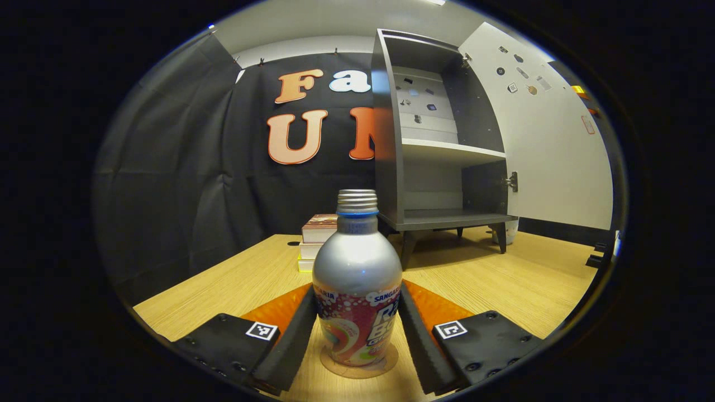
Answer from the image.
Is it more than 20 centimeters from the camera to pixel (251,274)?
yes

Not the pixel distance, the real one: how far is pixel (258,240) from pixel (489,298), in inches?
38.6

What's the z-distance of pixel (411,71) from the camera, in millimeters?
624

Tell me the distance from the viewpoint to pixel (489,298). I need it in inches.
8.5

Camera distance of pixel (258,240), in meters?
0.821

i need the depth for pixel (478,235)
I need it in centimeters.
64.1

